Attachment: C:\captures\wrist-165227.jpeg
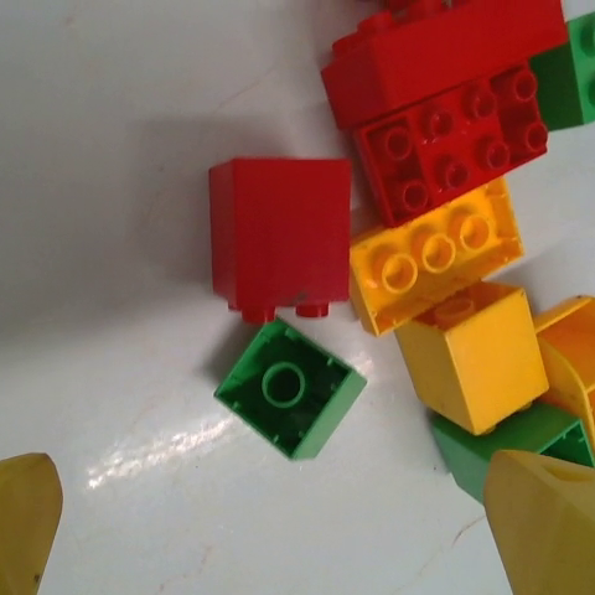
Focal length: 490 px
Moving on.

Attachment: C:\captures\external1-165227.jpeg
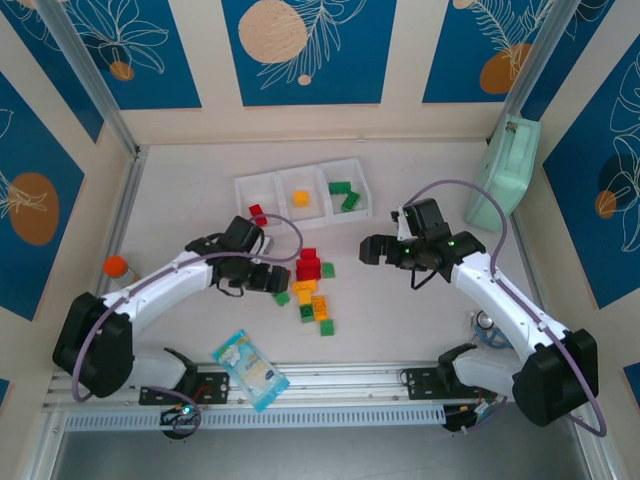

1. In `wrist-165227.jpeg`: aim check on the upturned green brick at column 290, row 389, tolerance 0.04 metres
yes
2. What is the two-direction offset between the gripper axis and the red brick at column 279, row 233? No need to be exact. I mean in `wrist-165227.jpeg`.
right: 0.00 metres; up: 0.03 metres
